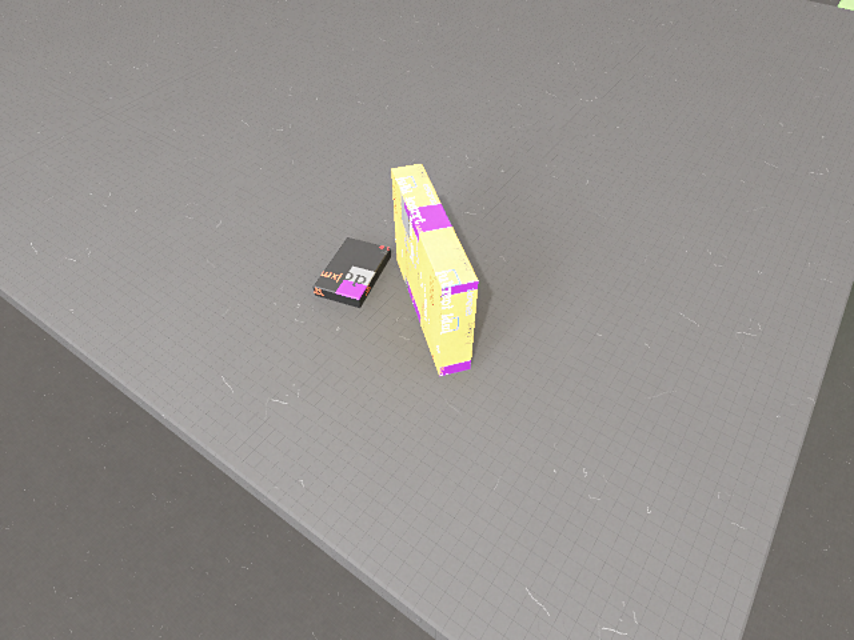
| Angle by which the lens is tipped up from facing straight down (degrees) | 40° |
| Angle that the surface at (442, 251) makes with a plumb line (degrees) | 90° |
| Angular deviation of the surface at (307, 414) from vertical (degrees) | 90° |
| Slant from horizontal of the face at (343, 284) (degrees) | 0° |
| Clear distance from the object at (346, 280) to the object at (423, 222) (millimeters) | 6 mm |
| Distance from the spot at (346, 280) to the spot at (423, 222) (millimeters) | 108 mm |
